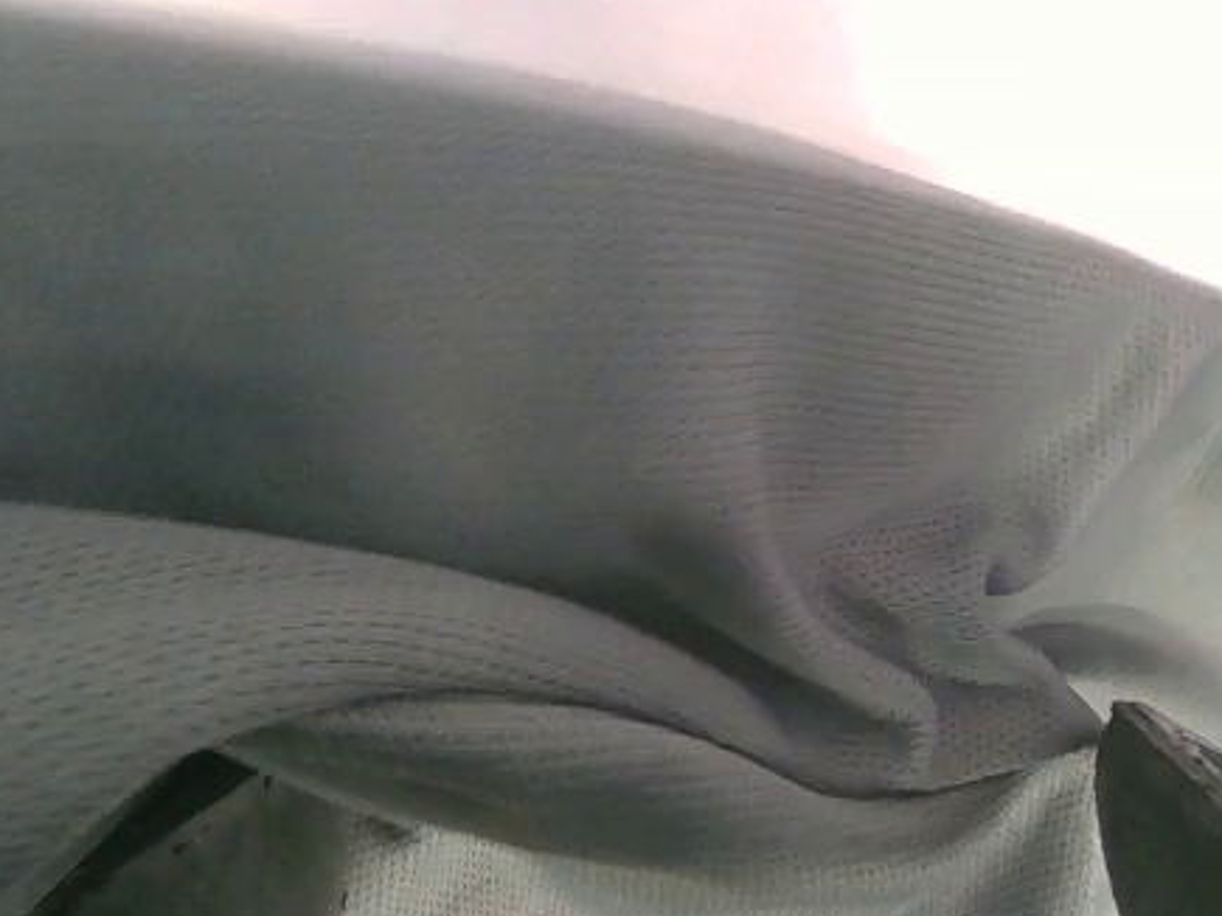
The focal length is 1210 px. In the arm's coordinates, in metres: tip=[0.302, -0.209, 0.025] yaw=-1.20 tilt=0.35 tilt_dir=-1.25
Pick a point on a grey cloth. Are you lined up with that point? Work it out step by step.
Grey cloth: pixel (464, 436)
Where the gripper would land: (729, 714)
Error right in the picture ~ -0.022 m
Error up in the picture ~ 0.046 m
Picture right, in the arm's axes = (cos(yaw), sin(yaw)) = (cos(-1.20), sin(-1.20)) = (0.362, -0.932)
Picture up, in the arm's axes = (-sin(yaw), cos(yaw)) = (0.932, 0.362)
Move = error right * picture right + error up * picture up = -0.022 * (0.362, -0.932) + 0.046 * (0.932, 0.362) = (0.035, 0.037) m
Goal = tip + move = (0.302, -0.209) + (0.035, 0.037) = (0.337, -0.172) m
Distance to move = sqrt(0.035**2 + 0.037**2) = 0.051 m
Lined up (within 0.02 m)? 0.051 >= 0.02, so no
